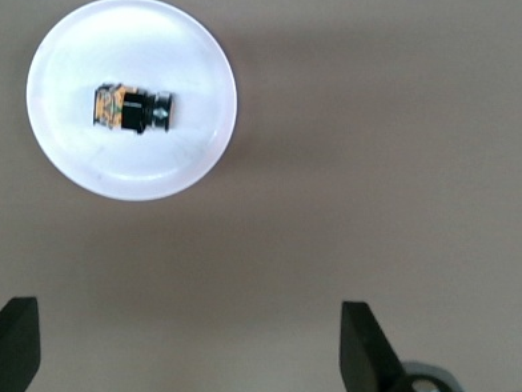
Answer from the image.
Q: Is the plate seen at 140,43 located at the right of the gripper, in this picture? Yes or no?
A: No.
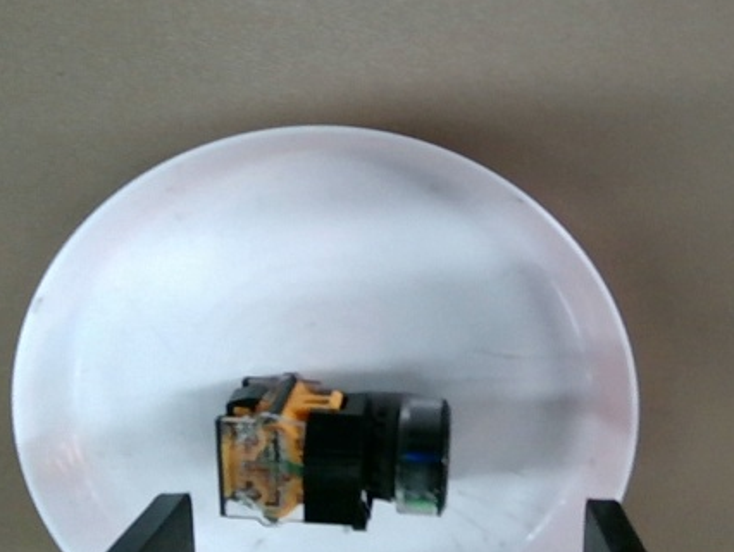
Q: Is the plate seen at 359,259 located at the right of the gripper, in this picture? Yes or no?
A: No.
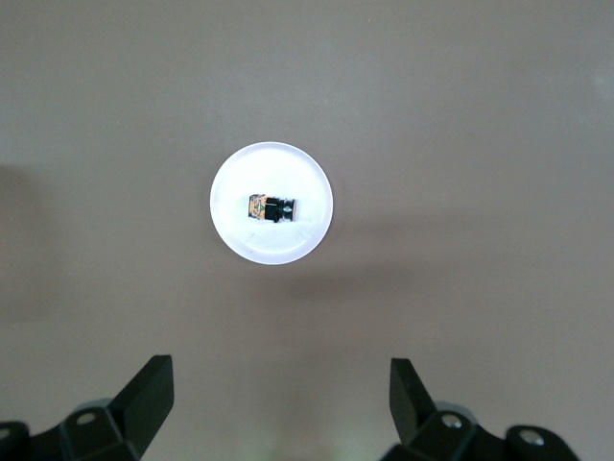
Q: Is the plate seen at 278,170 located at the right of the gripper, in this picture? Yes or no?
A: No.
